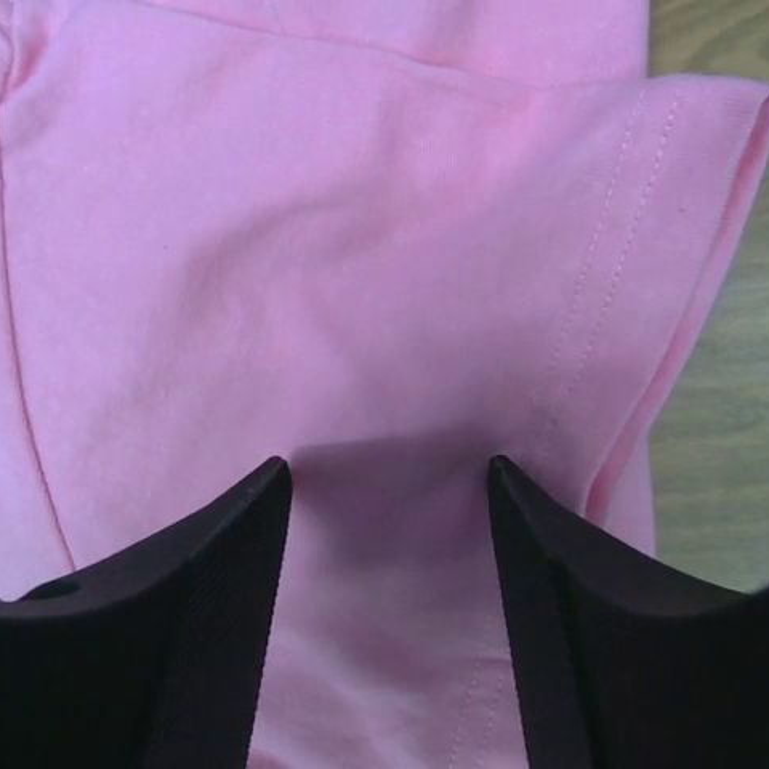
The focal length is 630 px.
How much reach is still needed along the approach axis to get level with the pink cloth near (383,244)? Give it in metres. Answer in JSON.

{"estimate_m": 0.041}

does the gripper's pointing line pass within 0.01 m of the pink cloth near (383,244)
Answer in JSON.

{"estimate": false}

